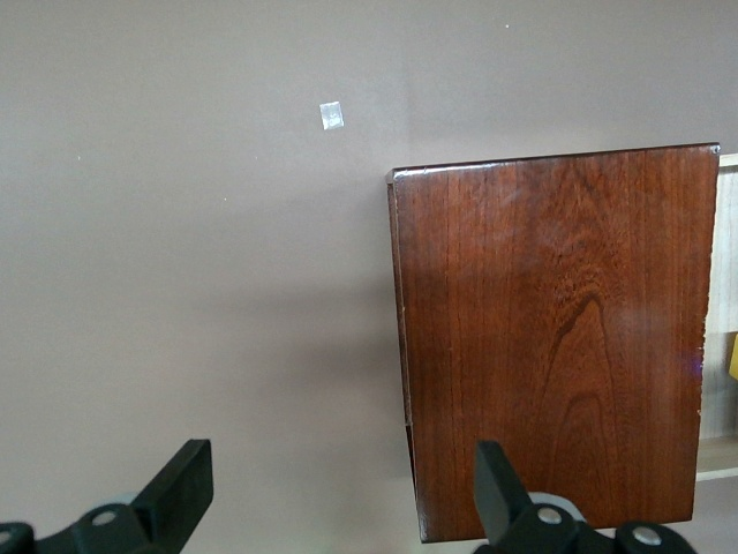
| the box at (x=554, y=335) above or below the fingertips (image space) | above |
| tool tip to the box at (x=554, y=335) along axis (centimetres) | 21 |
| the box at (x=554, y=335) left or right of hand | right |
